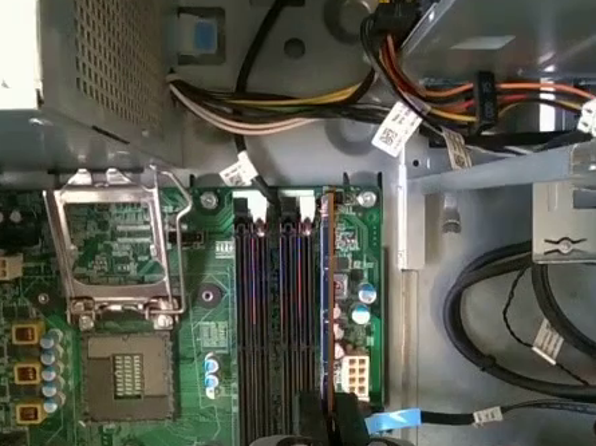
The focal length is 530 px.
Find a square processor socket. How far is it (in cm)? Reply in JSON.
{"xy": [127, 366], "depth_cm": 24.4}
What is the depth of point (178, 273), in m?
0.24
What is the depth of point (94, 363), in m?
0.24
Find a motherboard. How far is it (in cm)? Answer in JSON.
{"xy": [24, 406], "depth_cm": 23.7}
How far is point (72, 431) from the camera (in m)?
0.25
